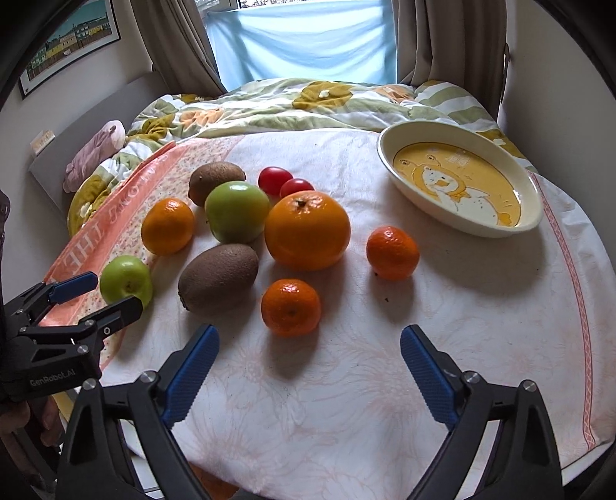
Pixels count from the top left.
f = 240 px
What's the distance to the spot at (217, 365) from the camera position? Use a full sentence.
Looking through the camera, the spot at (217, 365) is about 14.5 cm away.
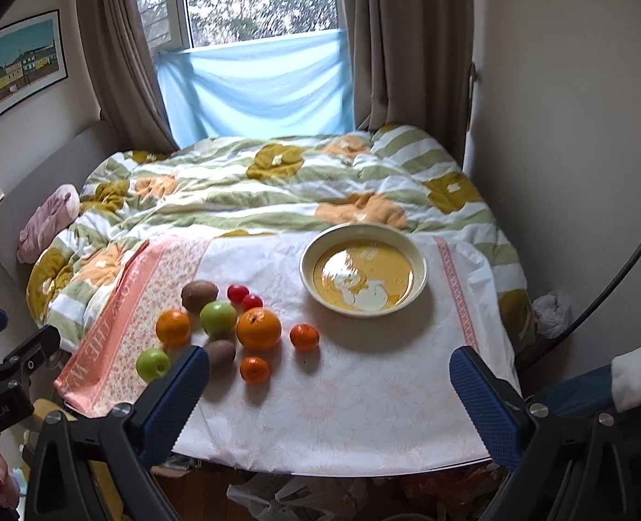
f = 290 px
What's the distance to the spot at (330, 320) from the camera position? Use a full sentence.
Looking through the camera, the spot at (330, 320) is about 40.4 cm away.
